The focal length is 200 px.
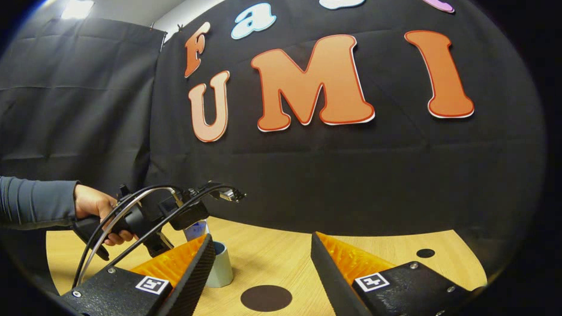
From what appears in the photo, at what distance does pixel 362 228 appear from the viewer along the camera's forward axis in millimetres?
491

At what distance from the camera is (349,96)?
470 mm

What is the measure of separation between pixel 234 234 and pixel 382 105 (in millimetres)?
634

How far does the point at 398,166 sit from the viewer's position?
430 mm

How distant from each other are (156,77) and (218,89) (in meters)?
0.61

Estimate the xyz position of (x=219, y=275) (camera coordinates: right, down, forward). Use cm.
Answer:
(-10.9, 25.6, 28.6)

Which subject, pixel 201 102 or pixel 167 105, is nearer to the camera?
pixel 201 102

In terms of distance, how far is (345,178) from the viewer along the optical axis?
507mm

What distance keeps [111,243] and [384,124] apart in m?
0.64

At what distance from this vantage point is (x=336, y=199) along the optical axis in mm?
525

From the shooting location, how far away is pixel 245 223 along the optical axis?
699 millimetres

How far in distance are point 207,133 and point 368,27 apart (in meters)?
0.77

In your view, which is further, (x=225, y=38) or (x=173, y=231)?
(x=225, y=38)

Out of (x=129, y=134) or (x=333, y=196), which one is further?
(x=129, y=134)

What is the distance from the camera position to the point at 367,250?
41.4 centimetres

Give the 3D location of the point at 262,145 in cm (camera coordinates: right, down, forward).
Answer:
(-6.2, -4.8, 63.6)

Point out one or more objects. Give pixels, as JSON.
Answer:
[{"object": "ceiling light", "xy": [78, 8]}]

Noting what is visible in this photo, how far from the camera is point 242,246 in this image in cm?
50.1
